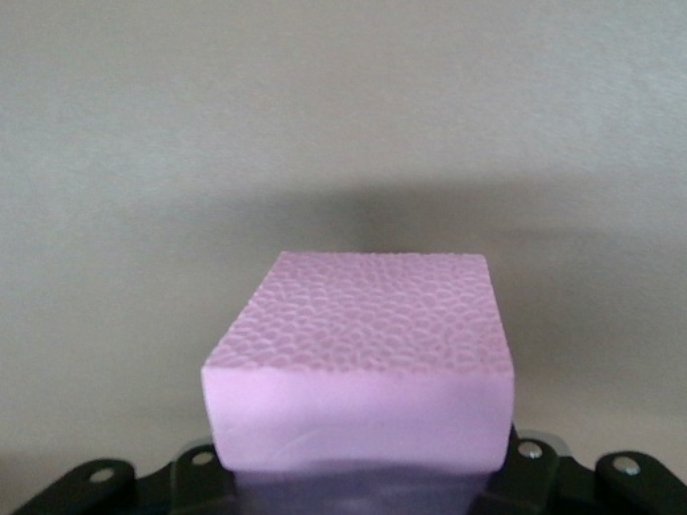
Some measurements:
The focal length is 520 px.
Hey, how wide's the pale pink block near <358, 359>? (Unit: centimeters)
Approx. 5.9 centimeters
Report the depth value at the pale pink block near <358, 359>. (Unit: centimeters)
Approx. 10.1 centimeters
